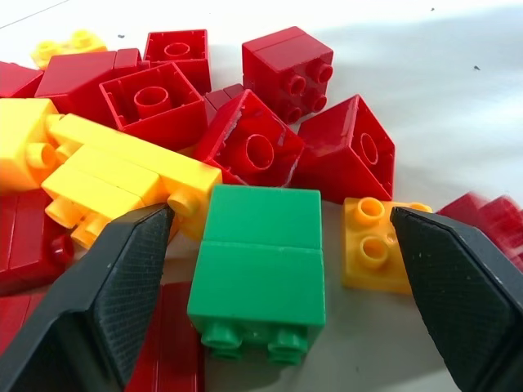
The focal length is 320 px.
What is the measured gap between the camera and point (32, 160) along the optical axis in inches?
3.99

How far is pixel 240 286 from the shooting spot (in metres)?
0.08

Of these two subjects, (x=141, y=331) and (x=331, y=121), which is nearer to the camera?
(x=141, y=331)

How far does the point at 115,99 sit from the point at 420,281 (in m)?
0.12

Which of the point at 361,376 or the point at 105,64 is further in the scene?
the point at 105,64

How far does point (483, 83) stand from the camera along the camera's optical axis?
174 millimetres

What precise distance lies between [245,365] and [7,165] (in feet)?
0.31

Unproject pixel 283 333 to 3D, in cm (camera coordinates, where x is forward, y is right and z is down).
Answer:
(7.7, 0.5, 3.3)

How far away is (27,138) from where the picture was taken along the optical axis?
0.334 feet

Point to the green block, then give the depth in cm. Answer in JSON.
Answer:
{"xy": [260, 274], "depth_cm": 8.1}

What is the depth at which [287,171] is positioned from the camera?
0.12 meters

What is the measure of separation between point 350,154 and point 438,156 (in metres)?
0.06

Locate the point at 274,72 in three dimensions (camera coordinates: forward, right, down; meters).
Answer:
(0.133, 0.005, -0.052)

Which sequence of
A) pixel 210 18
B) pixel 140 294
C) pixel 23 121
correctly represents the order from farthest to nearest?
pixel 210 18 > pixel 23 121 > pixel 140 294

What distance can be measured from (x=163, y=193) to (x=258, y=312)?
0.05 meters

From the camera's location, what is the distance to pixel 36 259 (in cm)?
9.4

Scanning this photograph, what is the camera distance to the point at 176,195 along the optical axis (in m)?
0.10

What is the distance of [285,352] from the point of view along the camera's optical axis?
81 millimetres
